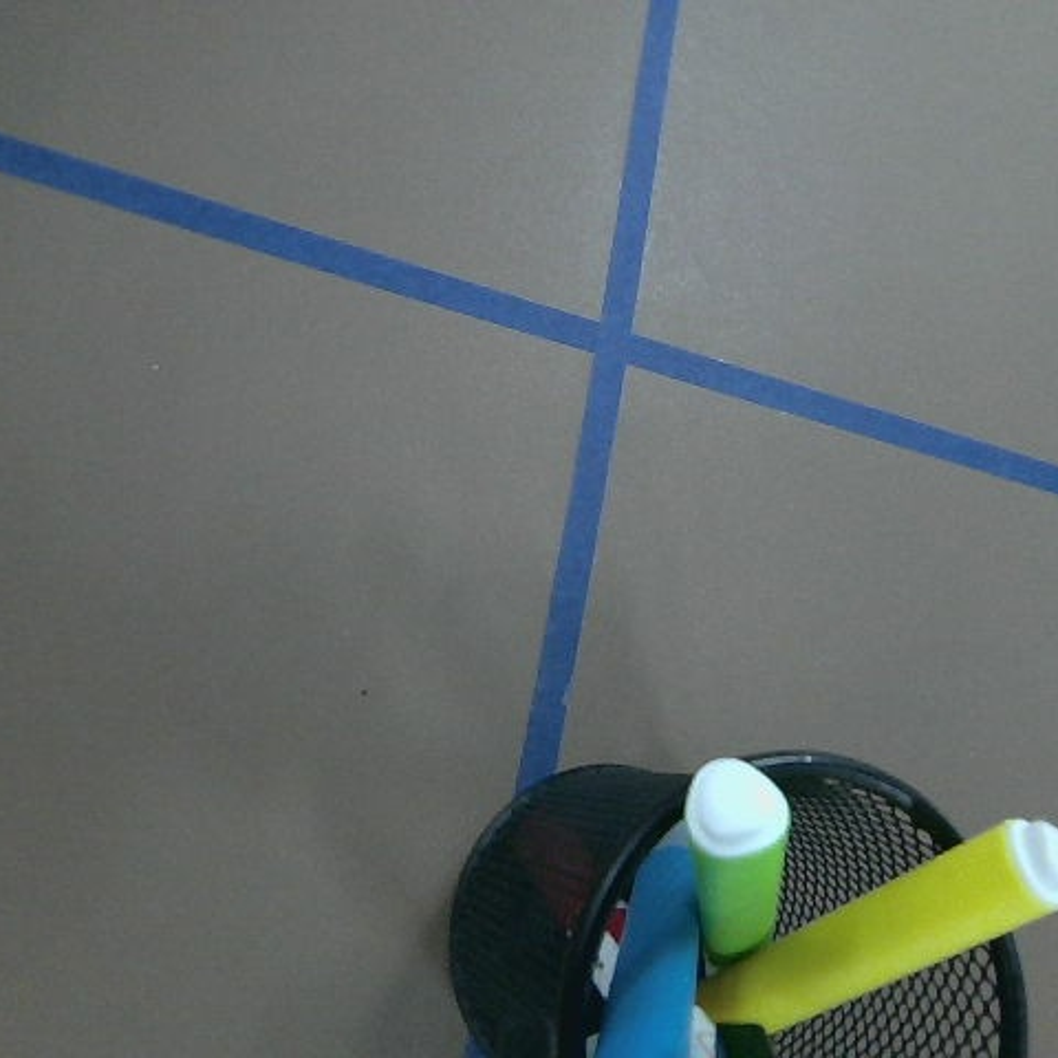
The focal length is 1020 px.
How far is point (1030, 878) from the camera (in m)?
0.17
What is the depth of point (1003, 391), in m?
0.34
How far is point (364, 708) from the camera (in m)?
0.26
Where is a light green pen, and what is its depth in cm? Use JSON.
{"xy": [735, 805], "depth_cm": 15.5}
